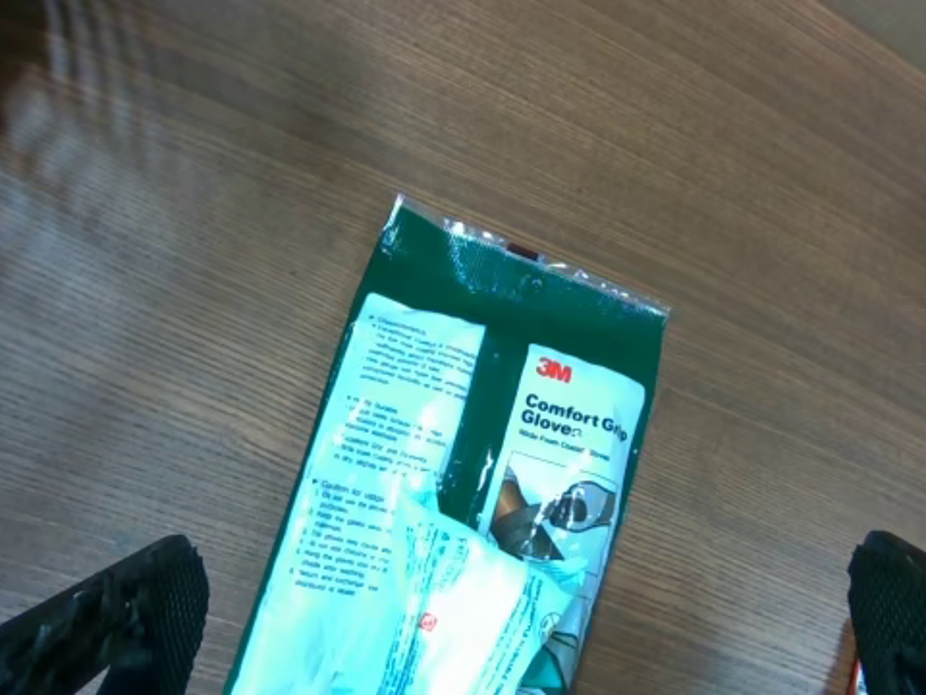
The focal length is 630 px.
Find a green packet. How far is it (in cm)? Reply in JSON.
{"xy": [450, 524], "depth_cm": 24.3}
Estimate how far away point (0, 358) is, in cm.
22.2
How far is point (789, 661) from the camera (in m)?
0.288
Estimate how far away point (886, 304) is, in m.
0.354
